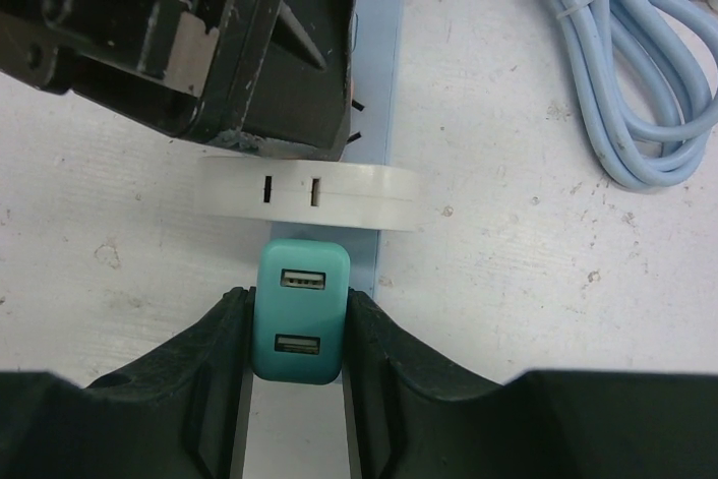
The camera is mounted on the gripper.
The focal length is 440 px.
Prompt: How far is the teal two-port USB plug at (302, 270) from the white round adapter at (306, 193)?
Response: Roughly 2.2 centimetres.

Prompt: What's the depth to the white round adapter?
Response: Roughly 12.6 centimetres.

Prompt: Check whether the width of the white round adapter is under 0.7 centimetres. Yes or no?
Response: No.

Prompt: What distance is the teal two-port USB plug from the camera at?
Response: Roughly 12.5 centimetres.

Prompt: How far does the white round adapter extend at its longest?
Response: Roughly 6.6 centimetres.

